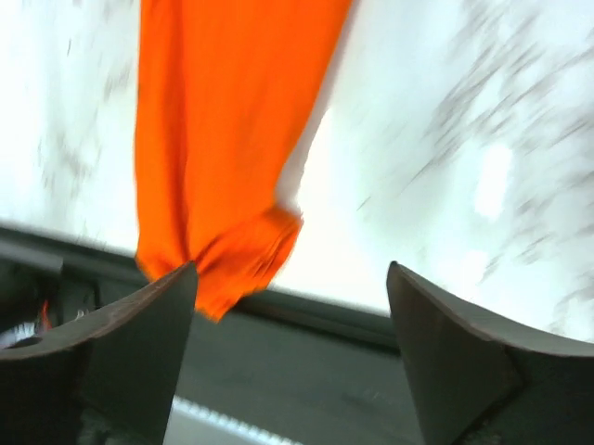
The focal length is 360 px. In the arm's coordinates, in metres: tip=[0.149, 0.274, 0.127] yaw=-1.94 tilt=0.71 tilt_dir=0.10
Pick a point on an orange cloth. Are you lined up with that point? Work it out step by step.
Orange cloth: at (232, 69)
Where the gripper would land if lowered straight down: (354, 213)
Error right in the picture ≈ -0.082 m
Error up in the picture ≈ 0.098 m
Picture right, in the arm's axes = (cos(yaw), sin(yaw)) = (cos(-1.94), sin(-1.94)) = (-0.361, -0.933)
Picture up, in the arm's axes = (-sin(yaw), cos(yaw)) = (0.933, -0.361)
Move = error right × picture right + error up × picture up = -0.082 × (-0.361, -0.933) + 0.098 × (0.933, -0.361) = (0.121, 0.041) m
New position = tip + move = (0.149, 0.274) + (0.121, 0.041) = (0.270, 0.315) m
Distance to move = √(0.121² + 0.041²) = 0.128 m
Lined up (within 0.02 m)? 0.128 ≥ 0.02, so no
